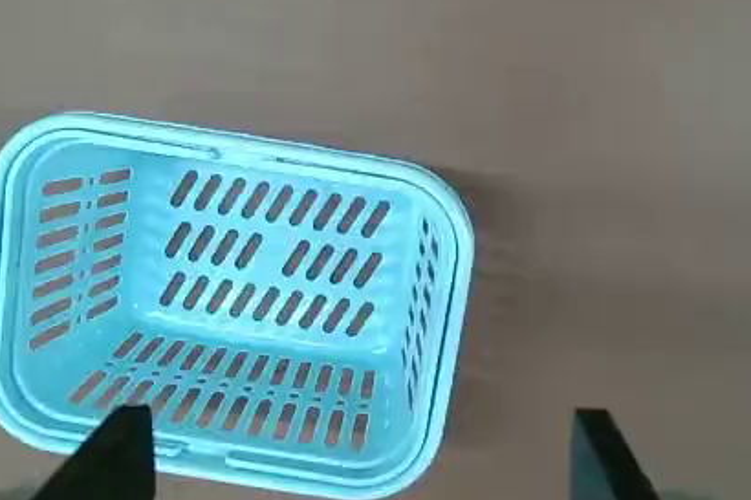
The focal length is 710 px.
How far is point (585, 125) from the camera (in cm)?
62.5
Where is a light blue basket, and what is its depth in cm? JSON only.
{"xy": [264, 290], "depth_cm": 65.0}
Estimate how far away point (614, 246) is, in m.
0.638
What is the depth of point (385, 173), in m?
0.455
